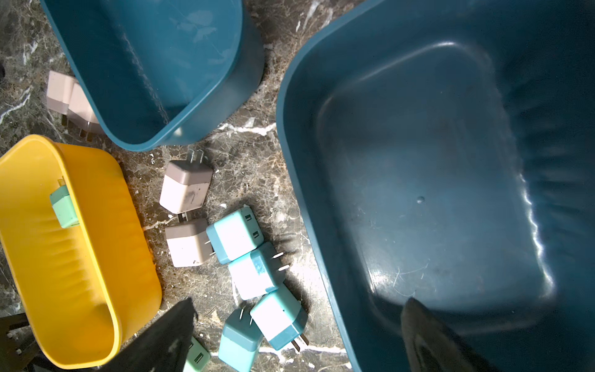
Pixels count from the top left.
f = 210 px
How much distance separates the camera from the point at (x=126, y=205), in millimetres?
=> Approx. 262 mm.
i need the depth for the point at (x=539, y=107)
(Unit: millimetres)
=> Approx. 133 mm.
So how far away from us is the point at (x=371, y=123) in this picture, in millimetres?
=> Approx. 181 mm.
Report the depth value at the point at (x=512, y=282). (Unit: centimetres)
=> Approx. 16.4 cm.
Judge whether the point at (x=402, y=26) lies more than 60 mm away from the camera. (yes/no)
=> Yes.
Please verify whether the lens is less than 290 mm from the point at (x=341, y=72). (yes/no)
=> Yes.
